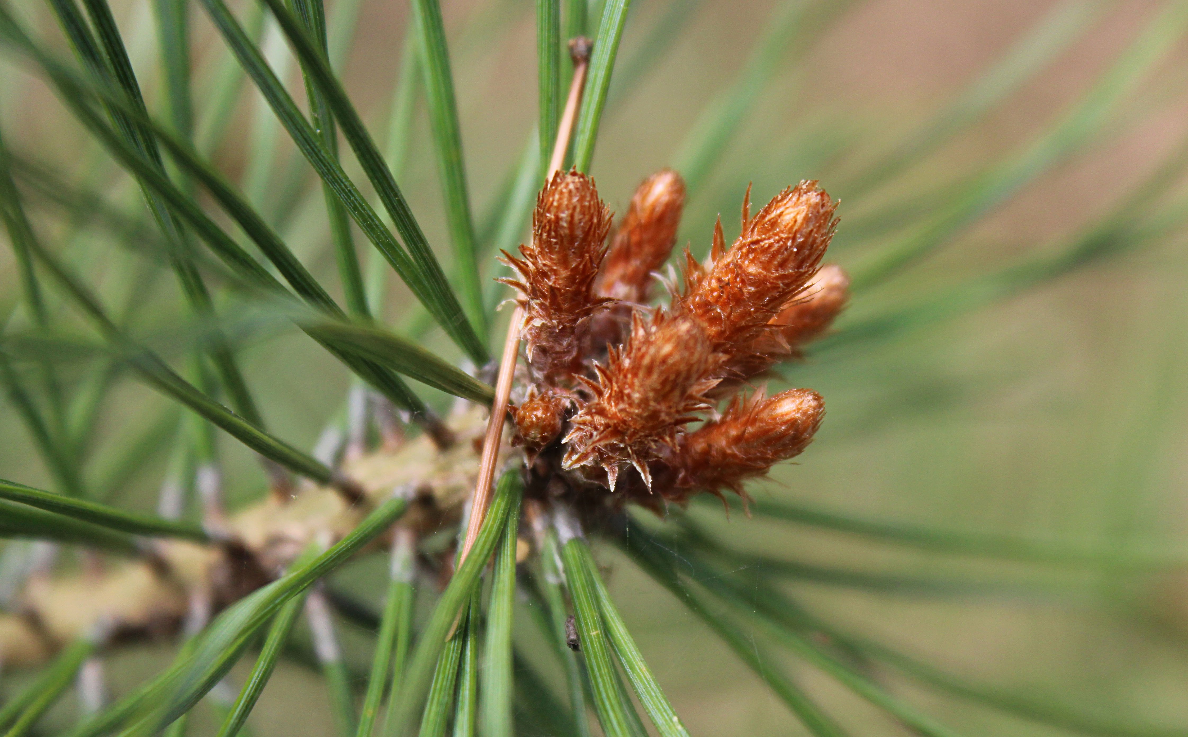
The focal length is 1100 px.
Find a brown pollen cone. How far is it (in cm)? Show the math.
Position in the image: (561, 274)
Endpoints: (547, 383), (573, 171)
Size in the image = sqrt((573 - 547)^2 + (383 - 171)^2) = 214 px
Actual size: about 1.2 cm
Depth = focal length * actual size / size in the image = 1100 * 1.2 / 214 = 6.2 cm
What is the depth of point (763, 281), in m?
0.062
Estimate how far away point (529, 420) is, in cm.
6.6
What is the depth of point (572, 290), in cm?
6.4
